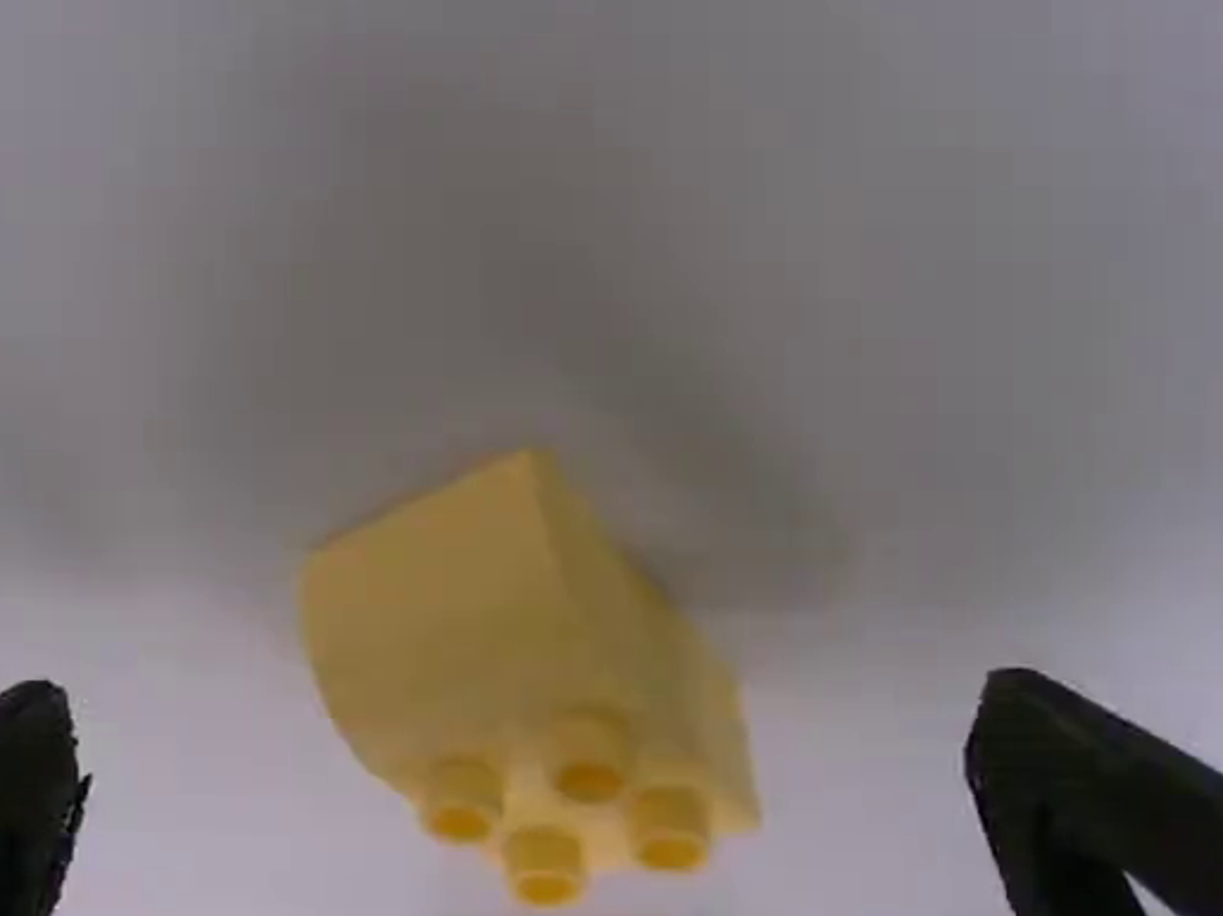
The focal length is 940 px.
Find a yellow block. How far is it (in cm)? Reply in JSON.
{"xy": [505, 672], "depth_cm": 9.1}
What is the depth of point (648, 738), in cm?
9.2
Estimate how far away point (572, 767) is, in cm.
9.1
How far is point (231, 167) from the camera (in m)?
0.08
